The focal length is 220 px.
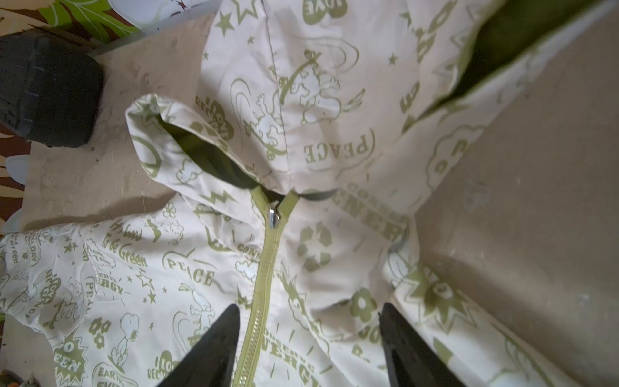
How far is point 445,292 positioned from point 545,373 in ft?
0.162

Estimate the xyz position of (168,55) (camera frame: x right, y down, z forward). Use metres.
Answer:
(-0.179, -0.163, 0.276)

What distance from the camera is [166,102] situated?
151 millimetres

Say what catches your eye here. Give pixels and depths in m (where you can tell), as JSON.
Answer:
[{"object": "black case", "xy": [47, 90]}, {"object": "zipper strip", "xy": [256, 318], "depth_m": 0.188}]

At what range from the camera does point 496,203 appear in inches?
5.02

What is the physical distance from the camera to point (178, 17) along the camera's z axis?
0.984 ft

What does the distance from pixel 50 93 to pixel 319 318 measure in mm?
438

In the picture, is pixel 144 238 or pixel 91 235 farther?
pixel 91 235

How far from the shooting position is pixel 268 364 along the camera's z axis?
0.595 ft

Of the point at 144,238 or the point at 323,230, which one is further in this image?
the point at 144,238

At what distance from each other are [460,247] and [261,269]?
0.142 meters

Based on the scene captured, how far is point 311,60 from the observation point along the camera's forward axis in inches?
6.46

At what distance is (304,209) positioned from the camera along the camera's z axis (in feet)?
0.504

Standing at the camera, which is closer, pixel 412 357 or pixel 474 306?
pixel 412 357

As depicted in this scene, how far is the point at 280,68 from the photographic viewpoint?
0.163 meters

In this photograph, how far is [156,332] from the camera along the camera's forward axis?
0.234 metres

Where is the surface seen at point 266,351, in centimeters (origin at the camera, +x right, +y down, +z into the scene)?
(-3.5, 12.4, 18.2)

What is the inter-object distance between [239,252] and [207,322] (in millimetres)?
85
